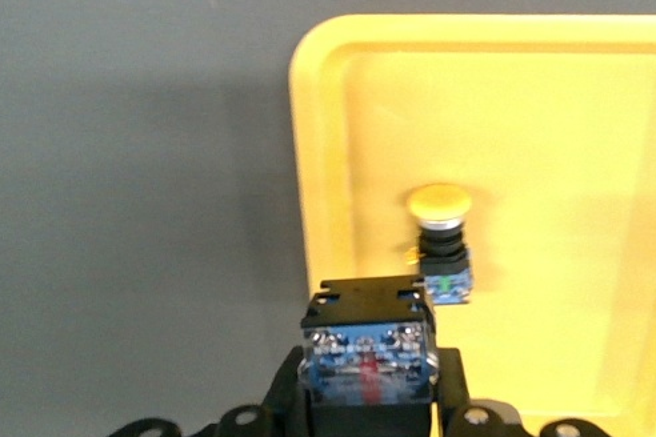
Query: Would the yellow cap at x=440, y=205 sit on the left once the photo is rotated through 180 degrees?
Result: yes
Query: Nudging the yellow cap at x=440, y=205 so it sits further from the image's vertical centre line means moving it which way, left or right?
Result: right
